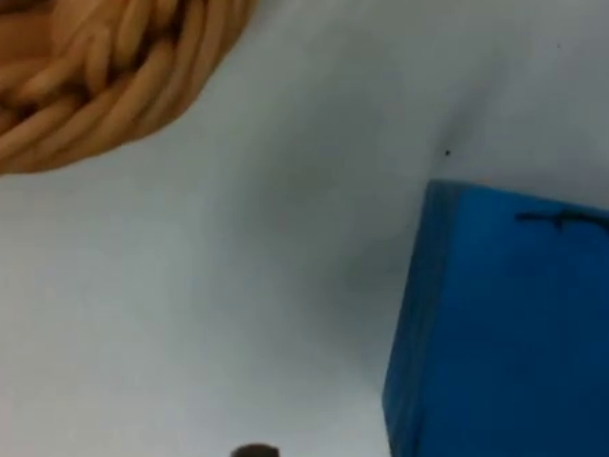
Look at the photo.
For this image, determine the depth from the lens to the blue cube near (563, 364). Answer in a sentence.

It's roughly 0.127 m from the lens.

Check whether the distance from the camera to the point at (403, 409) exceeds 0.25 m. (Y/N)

N.

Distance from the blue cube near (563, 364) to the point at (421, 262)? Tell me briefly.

Estimated: 0.039 m.

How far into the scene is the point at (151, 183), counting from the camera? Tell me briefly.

0.178 m, roughly.

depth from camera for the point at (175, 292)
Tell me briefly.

About 0.178 m from the camera.

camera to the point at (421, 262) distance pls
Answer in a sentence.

The camera is 0.159 m from the point at (421, 262).

